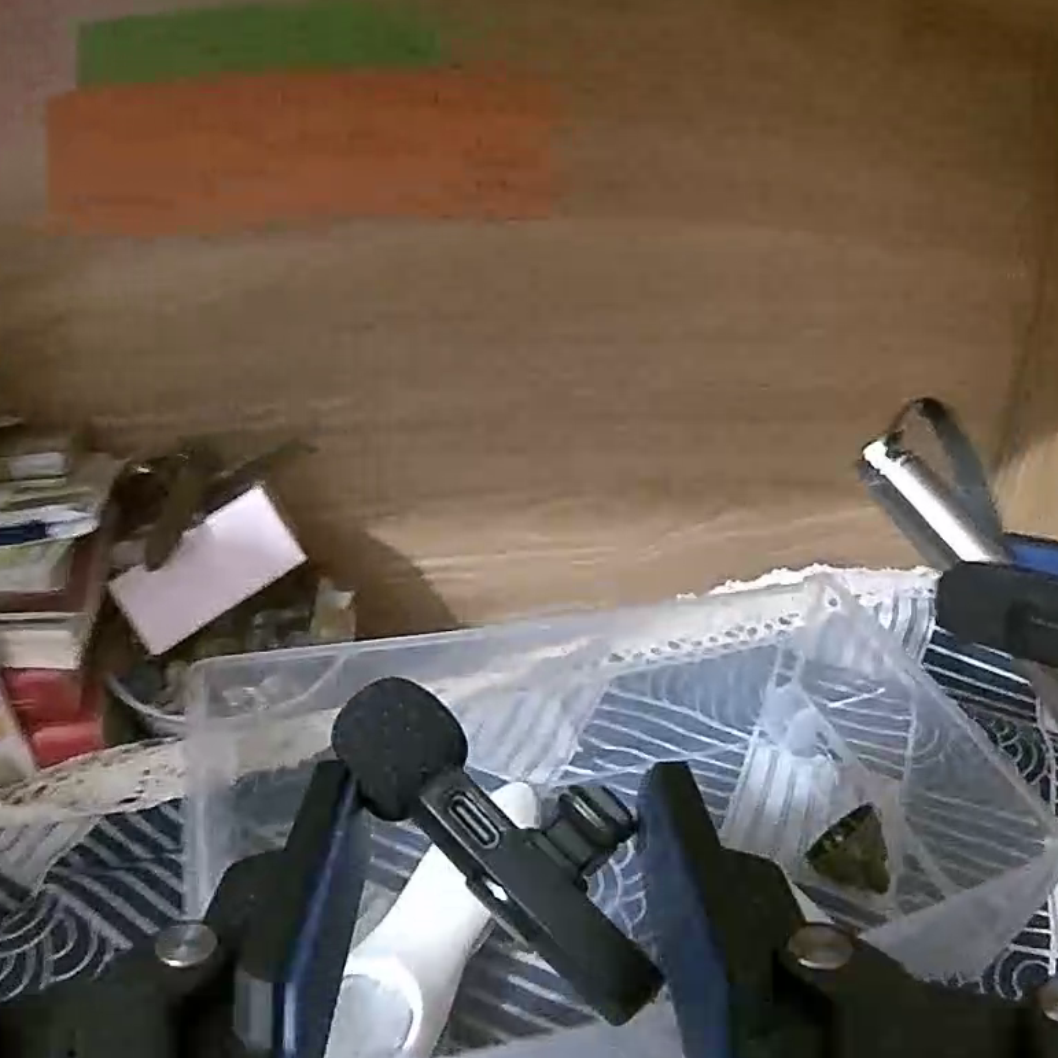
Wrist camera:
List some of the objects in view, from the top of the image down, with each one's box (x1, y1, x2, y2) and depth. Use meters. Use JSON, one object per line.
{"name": "orange sticky note", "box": [47, 69, 559, 237], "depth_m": 0.289}
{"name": "white paper note", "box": [110, 486, 305, 655], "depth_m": 0.303}
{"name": "small dark green object", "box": [807, 804, 891, 893], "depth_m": 0.280}

